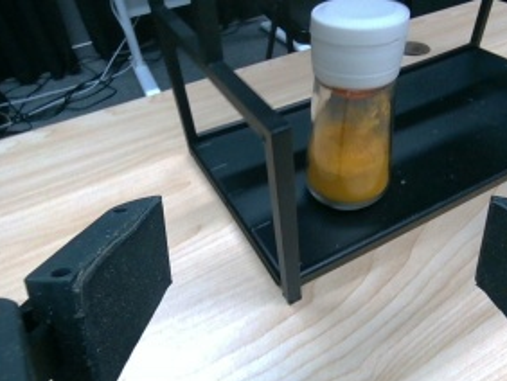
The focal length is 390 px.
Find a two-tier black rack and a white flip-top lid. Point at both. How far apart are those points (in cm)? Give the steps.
Two-tier black rack: at (489, 115), depth ≈ 39.0 cm
White flip-top lid: at (358, 29), depth ≈ 20.8 cm
Gap across the image ≈ 16.2 cm
Depth gap = 39.0 - 20.8 = 18.2 cm
Total distance = √(gap across the image² + depth gap²) = √(16.2² + 18.2²) = 24.4 cm
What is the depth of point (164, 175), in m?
0.368
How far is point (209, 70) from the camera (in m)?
0.210
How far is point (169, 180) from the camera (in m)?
0.362
